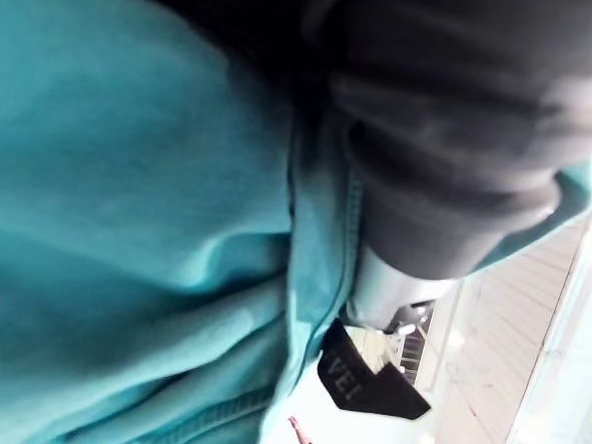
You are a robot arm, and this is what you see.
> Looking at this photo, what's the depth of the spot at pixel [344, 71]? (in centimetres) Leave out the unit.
5.5
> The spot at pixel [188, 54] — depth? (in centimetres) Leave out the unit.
7.0
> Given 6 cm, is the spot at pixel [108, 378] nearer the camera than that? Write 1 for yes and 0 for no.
0
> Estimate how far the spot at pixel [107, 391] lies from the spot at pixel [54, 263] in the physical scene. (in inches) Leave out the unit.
1.4
